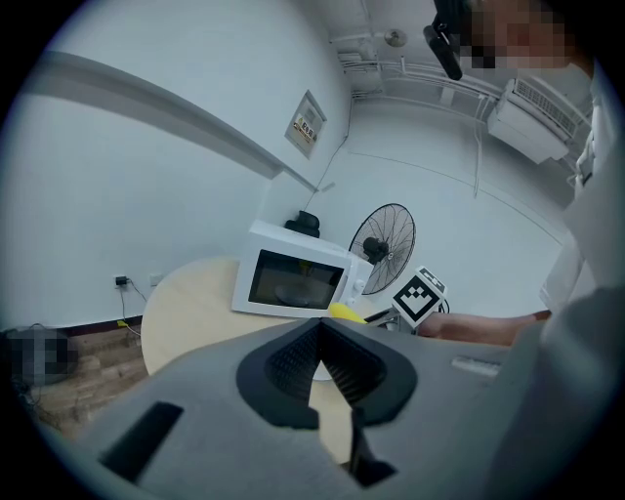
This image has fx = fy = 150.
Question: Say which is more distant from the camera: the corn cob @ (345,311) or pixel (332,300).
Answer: Pixel (332,300)

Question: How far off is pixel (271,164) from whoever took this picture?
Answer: Approximately 1251mm

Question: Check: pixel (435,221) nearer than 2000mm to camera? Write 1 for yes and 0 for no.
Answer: 1

